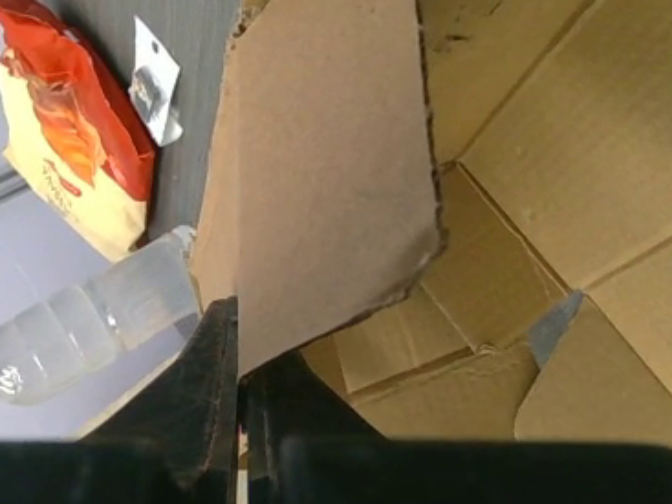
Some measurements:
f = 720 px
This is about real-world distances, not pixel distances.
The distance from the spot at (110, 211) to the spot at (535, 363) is 44.3 centimetres.
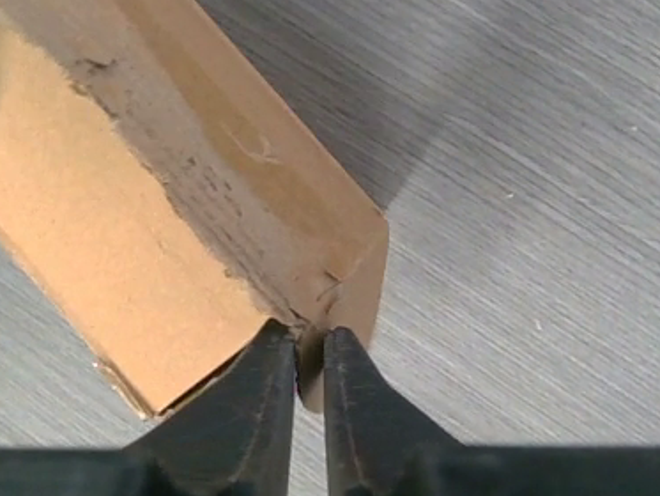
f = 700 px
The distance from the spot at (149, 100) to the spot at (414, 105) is 14.5 centimetres.
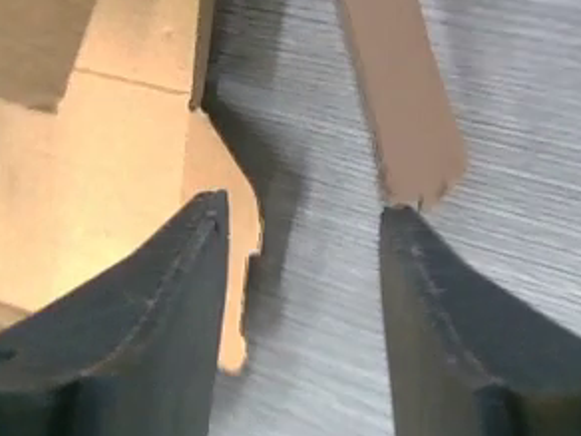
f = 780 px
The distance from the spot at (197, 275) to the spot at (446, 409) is 4.9 centimetres.
